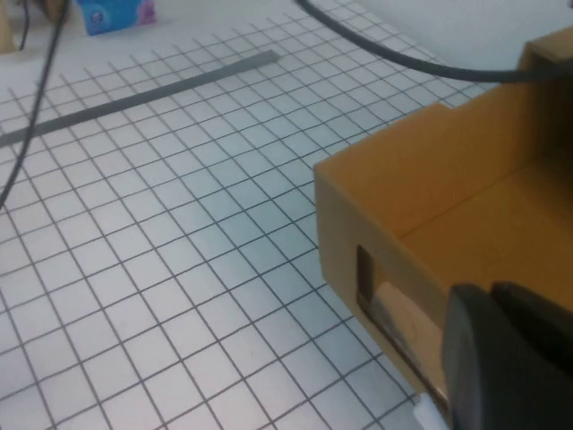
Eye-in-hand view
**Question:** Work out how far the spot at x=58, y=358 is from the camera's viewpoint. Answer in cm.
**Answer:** ~49.7 cm.

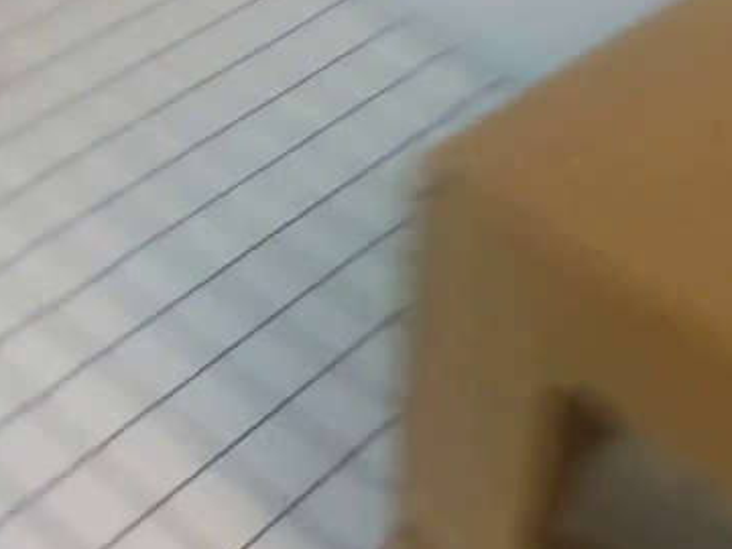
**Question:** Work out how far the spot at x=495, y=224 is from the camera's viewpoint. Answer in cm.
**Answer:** ~28.3 cm.

